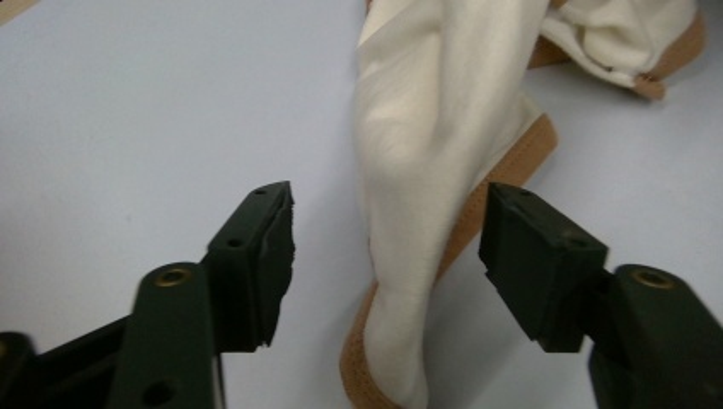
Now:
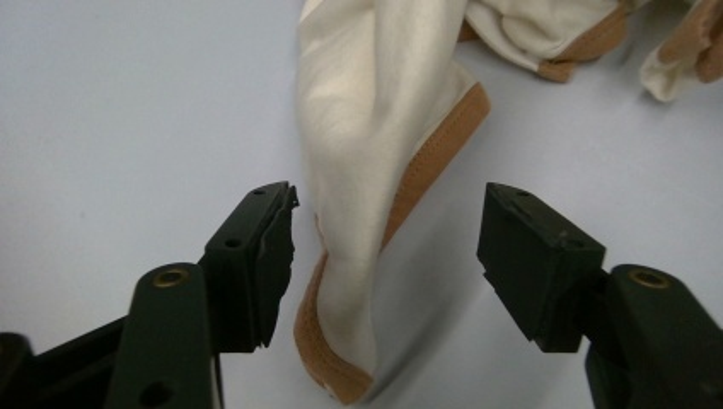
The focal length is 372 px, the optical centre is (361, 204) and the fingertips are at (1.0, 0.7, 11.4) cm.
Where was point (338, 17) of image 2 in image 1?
[399, 40]
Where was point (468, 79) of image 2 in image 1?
[533, 109]
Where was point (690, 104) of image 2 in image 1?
out of view
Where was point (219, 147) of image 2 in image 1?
[269, 160]
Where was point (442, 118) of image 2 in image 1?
[506, 148]
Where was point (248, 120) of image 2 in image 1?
[300, 134]
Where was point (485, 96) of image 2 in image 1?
[551, 128]
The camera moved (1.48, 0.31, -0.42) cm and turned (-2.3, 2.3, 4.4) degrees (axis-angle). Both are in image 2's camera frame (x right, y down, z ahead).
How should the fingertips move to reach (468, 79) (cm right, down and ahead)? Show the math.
Match in image 1: (533, 109)
Lens distortion: small
Corrected for the turn = (533, 109) rotated by (2.3, -2.3, -4.4) degrees = (509, 82)
Parallax in x = 509 − 468 = 41 px
Pixels from centre = 509 − 361 = 148 px
Depth = (focal length × move right − pixels from centre × move ahead) / parallax = (372 × 1.48 − 148 × (-0.42)) / 41 = (550.56 − (-62.16)) / 41 = 612.72 / 41 = 14.9 cm
Right of the camera = (x − centre x) × depth / focal length = (468 − 361) × 14.9 / 372 = 4.3 cm
Down from the camera = (y − centre y) × depth / focal length = (79 − 204) × 14.9 / 372 = -5.0 cm
From the fingertips = (right, down, depth) − fingertips = (4.3, -5.0, 14.9) − (1.0, 0.7, 11.4) = (3.3, -5.7, 3.5) cm
Between the fingers? no
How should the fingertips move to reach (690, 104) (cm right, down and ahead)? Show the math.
Match in image 1: out of view, so can't triangulate
Estimated depth ≈ 13.8 cm
Right of the camera = (x − centre x) × depth / focal length = (690 − 361) × 13.8 / 372 = 12.2 cm
Down from the camera = (y − centre y) × depth / focal length = (104 − 204) × 13.8 / 372 = -3.7 cm
From the fingertips = (right, down, depth) − fingertips = (12.2, -3.7, 13.8) − (1.0, 0.7, 11.4) = (11.2, -4.4, 2.4) cm
Between the fingers? no
